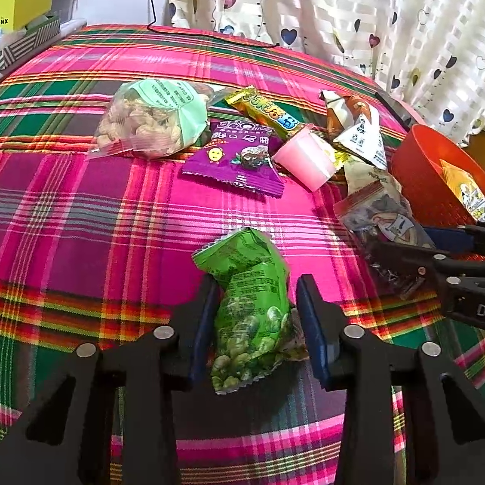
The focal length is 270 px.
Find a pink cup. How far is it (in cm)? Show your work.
Location: (301, 155)
Edge pixels: (289, 139), (326, 181)
Size in the image = √((326 − 289)² + (181 − 139)²) = 56 px
Physical size ≈ 4.2 cm
Distance = focal length × physical size ÷ size in the image = 270 × 4.2 ÷ 56 = 20.2 cm
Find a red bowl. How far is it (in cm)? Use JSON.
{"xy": [415, 163], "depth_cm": 22.1}
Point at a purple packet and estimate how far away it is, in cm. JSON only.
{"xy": [236, 158], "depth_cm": 16.3}
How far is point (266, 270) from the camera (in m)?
0.104
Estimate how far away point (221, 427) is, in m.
0.090
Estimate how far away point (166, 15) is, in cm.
51.0
